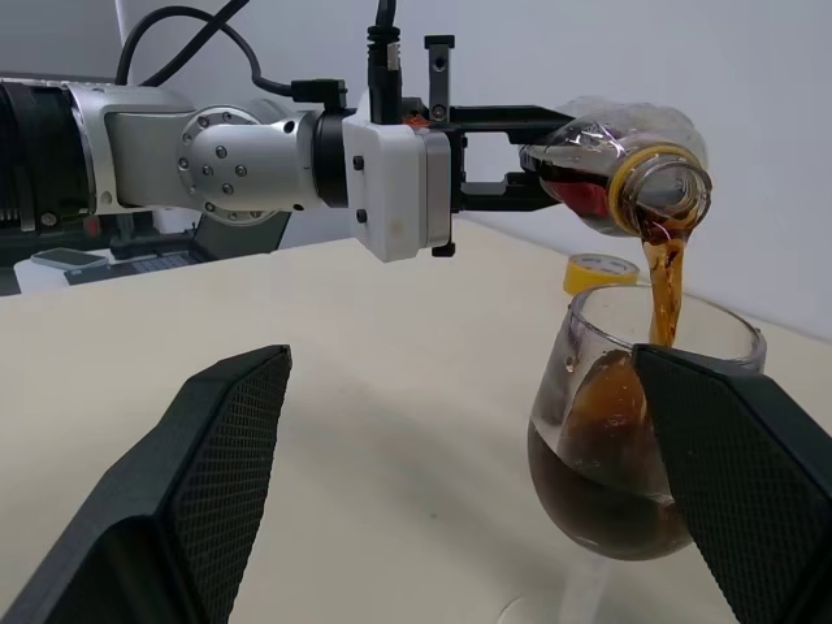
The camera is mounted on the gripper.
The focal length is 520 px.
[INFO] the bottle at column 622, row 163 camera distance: 162 mm
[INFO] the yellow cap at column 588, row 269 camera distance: 594 mm
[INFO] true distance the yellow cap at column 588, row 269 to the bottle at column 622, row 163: 454 mm
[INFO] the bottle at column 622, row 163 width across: 44 mm
